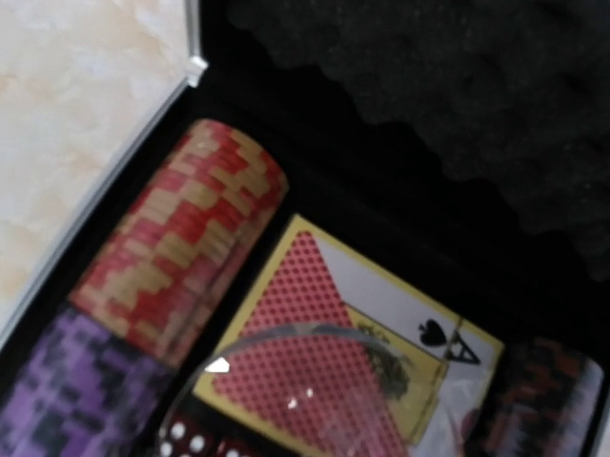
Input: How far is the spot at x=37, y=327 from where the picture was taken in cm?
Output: 12.6
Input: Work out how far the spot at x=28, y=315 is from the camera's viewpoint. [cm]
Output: 12.6
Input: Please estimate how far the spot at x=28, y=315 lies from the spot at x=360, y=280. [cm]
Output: 10.3
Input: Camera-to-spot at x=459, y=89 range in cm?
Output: 11.9
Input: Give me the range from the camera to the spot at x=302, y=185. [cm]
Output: 15.6
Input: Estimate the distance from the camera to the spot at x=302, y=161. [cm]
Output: 15.3
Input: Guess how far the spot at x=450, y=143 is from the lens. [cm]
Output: 14.7
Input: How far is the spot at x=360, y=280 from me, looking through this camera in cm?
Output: 16.0
